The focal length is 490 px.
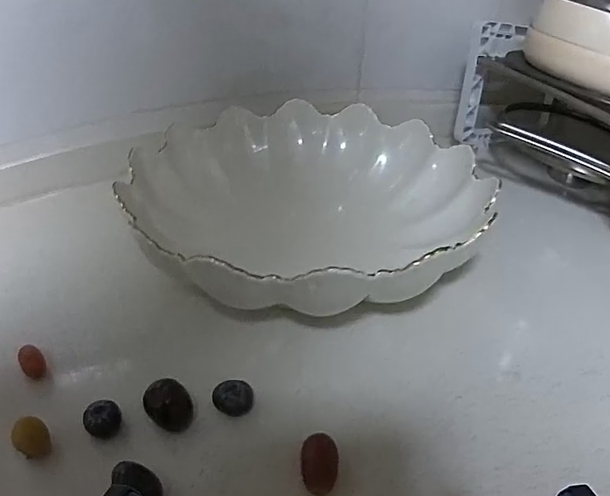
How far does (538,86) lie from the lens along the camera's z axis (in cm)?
43.4

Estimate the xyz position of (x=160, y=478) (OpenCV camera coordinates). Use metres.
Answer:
(-0.075, 0.111, 0.220)

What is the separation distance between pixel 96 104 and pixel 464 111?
40.2 cm

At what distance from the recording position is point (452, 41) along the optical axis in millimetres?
557

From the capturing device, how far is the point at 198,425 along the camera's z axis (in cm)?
24.8

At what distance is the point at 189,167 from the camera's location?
16.61 inches

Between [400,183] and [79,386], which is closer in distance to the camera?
[79,386]

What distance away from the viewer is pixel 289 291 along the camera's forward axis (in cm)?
26.4

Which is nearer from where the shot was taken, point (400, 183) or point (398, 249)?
point (398, 249)

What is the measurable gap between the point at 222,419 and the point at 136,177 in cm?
20.3

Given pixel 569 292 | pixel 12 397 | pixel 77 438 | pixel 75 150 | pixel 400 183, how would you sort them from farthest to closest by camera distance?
pixel 75 150 > pixel 400 183 > pixel 569 292 > pixel 12 397 > pixel 77 438

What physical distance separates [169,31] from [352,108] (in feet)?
0.662

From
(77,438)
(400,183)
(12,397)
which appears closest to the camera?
(77,438)

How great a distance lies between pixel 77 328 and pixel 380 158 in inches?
11.69

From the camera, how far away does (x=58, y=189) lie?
48.2cm

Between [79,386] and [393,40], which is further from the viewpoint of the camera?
[393,40]

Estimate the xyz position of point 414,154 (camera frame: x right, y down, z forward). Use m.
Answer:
(0.097, -0.087, 0.437)

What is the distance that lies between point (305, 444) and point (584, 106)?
38.3 cm

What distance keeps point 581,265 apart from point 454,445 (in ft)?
0.791

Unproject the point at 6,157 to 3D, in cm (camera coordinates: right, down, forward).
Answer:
(-31.6, -11.0, 45.2)

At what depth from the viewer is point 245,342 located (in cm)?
30.2

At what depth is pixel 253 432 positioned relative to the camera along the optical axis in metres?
0.245

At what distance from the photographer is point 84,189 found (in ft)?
1.581
